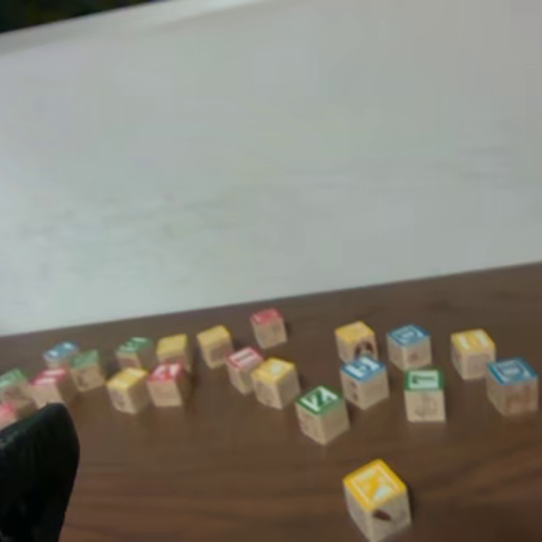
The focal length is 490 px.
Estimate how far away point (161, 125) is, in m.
0.577
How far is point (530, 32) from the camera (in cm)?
52.9
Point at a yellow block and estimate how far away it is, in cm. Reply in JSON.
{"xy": [372, 482], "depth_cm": 30.8}
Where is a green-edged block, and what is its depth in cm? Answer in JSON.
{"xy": [319, 399], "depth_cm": 39.4}
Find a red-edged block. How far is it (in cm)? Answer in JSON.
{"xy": [51, 386], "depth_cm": 48.9}
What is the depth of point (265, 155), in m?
0.587
